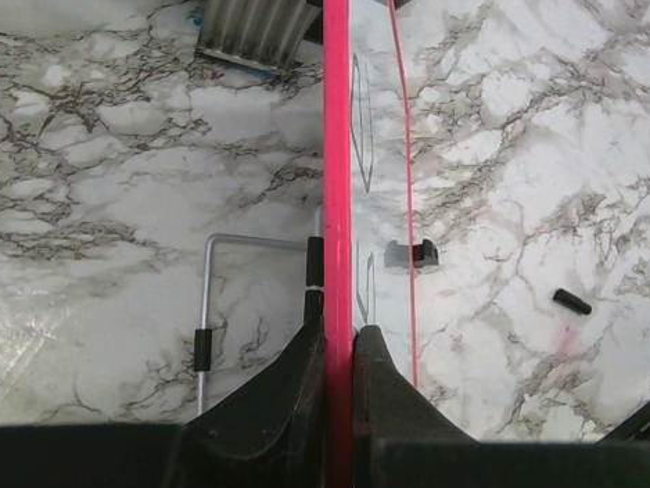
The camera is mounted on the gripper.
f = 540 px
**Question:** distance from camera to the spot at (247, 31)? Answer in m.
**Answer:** It's 0.370 m away.

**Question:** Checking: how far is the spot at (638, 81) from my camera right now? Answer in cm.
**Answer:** I'd estimate 61.0 cm.

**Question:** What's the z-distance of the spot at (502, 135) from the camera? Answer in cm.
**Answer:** It's 49.5 cm away.

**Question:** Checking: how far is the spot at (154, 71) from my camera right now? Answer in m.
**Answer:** About 0.369 m from the camera.

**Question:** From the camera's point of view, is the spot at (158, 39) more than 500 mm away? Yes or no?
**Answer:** no

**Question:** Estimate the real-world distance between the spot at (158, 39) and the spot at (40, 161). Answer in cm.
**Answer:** Just about 11.3 cm.

